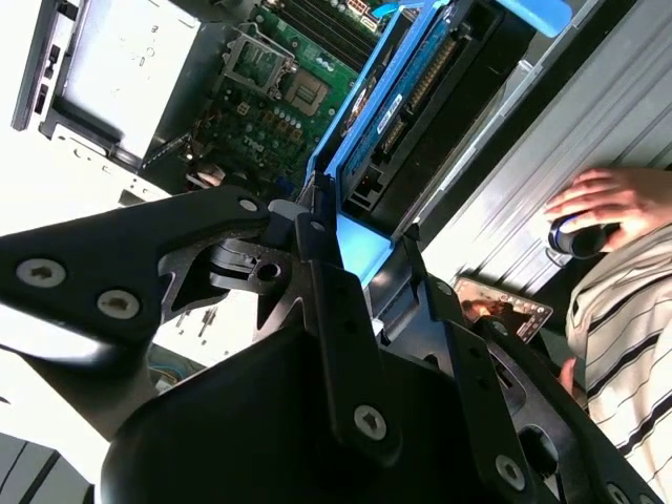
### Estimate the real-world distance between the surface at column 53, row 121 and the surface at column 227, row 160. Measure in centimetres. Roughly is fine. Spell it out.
seventeen centimetres

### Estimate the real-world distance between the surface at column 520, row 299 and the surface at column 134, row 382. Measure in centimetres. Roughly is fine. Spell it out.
sixty-two centimetres

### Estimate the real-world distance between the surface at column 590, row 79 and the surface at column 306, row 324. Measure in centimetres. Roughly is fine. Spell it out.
fifty-three centimetres

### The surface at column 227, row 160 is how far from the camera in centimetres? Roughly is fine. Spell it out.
forty-seven centimetres

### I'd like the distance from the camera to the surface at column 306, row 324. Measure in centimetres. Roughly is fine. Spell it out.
nine centimetres

